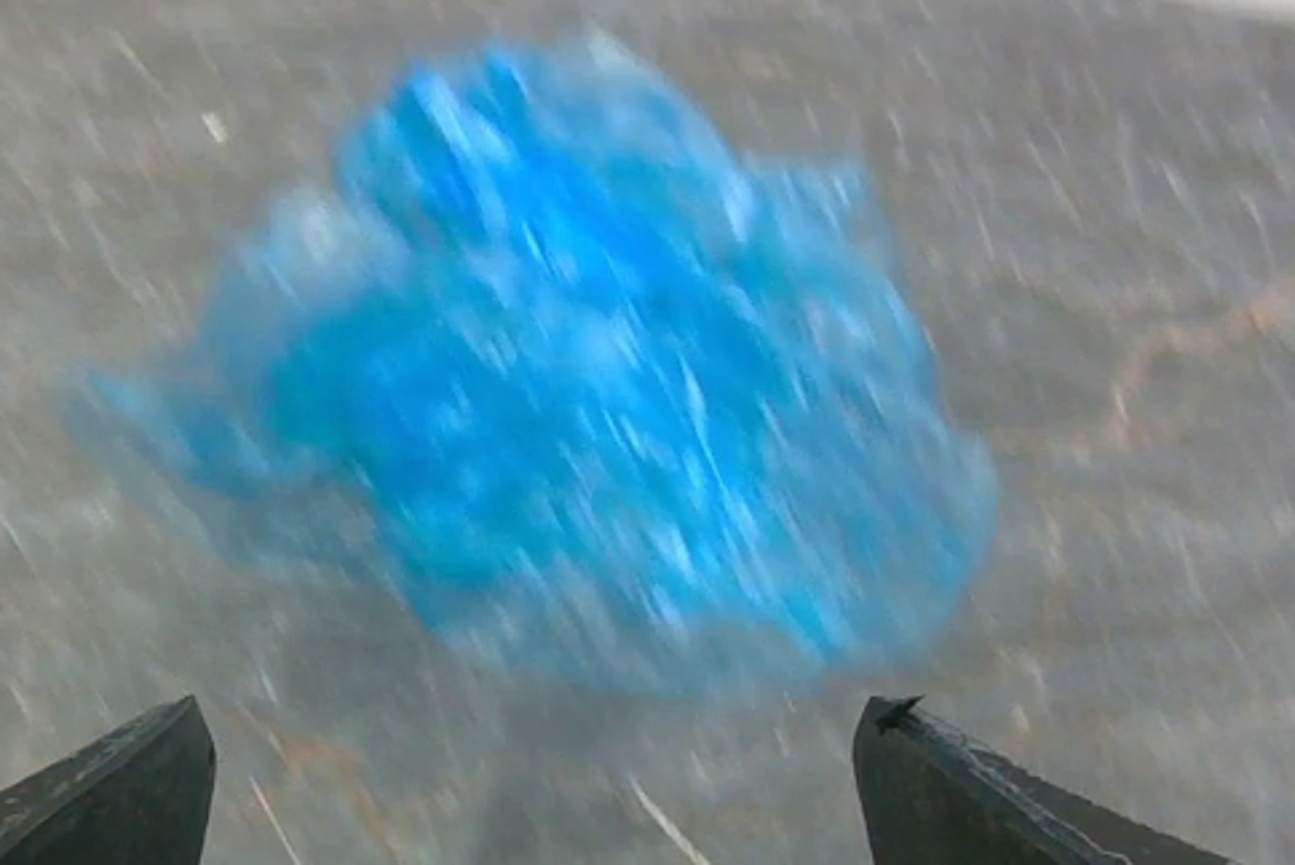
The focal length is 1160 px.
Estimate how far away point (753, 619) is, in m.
0.21
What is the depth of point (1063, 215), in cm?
34.5
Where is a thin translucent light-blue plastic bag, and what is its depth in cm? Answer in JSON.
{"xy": [544, 397], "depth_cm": 20.8}
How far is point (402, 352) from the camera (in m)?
0.21
